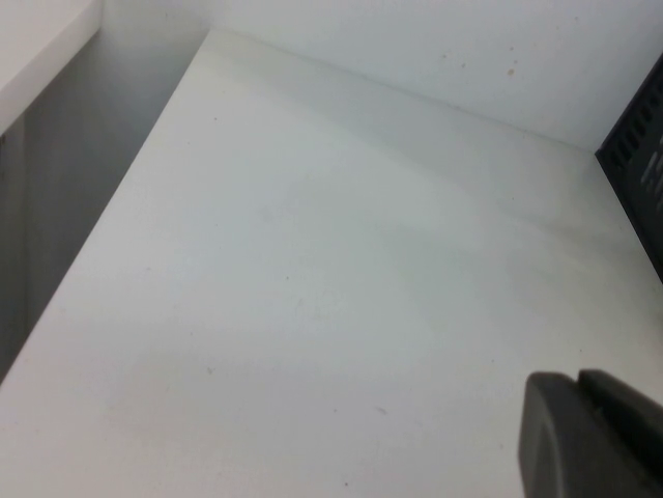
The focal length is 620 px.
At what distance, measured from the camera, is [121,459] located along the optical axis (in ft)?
0.895

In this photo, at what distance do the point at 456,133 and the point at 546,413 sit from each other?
603 mm

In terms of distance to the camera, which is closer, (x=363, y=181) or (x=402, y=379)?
(x=402, y=379)

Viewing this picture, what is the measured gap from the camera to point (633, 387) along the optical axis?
0.424 metres

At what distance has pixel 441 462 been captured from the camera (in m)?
0.327

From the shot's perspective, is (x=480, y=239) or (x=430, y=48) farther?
(x=430, y=48)

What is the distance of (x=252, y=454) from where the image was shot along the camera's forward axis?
0.965 ft

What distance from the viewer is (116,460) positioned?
10.70 inches

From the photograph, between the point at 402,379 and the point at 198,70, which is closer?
the point at 402,379

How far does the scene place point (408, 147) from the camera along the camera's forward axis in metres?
0.608

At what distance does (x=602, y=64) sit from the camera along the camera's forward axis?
71.4cm

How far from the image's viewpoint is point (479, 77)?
0.732m

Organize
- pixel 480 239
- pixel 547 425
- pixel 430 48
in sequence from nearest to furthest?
pixel 547 425 → pixel 480 239 → pixel 430 48

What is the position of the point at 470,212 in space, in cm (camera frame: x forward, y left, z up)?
(54.7, -12.5, 3.9)

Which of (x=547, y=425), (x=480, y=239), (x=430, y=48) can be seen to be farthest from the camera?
(x=430, y=48)

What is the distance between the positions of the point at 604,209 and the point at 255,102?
1.184ft

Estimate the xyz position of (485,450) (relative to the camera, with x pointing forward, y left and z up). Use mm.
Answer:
(341, -85, -105)

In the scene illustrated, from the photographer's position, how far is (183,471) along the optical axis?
27.7 centimetres

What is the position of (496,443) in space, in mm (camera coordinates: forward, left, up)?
(348, -93, -103)

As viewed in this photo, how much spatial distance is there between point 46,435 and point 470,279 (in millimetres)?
306

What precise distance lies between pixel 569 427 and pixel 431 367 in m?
0.294

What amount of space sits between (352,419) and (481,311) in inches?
6.00

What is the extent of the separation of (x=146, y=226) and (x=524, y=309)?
27.1 centimetres
